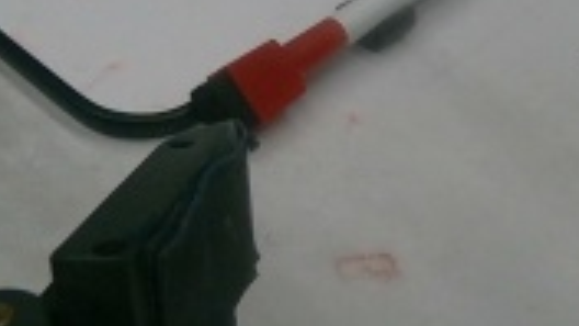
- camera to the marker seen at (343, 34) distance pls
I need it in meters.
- Estimated at 0.199 m.
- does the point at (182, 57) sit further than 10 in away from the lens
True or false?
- false
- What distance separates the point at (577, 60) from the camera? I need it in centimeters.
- That's 22.3 cm.
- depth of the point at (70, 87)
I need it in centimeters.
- Around 18.4 cm.
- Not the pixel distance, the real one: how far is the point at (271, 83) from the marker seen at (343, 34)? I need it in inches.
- approx 1.2 in
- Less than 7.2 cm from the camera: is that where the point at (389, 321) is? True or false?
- false
